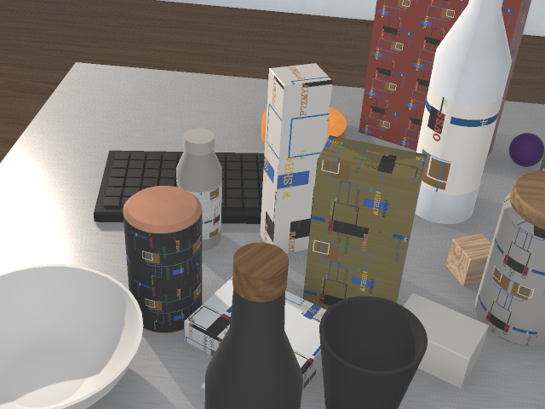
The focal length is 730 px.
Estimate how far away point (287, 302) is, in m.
0.669
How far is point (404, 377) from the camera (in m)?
0.540
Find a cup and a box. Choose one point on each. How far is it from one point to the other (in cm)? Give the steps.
Cup: at (369, 347), depth: about 61.4 cm
Box: at (448, 340), depth: about 62.5 cm
Offset in the image plane: about 6.9 cm
Depth offset = 62.5 - 61.4 = 1.1 cm
Straight-line distance = sqrt(offset in the image plane^2 + depth offset^2) = sqrt(6.9^2 + 1.1^2) = 7.0 cm
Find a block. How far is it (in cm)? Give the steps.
Location: (468, 258)
Edge pixels: (460, 282), (473, 235)
Size in the image = sqrt((473 - 460)^2 + (282 - 235)^2) = 49 px
Real size: about 5.0 cm
Depth = focal length * real size / size in the image = 730 * 5.0 / 49 = 74.5 cm
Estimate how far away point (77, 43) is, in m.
3.180
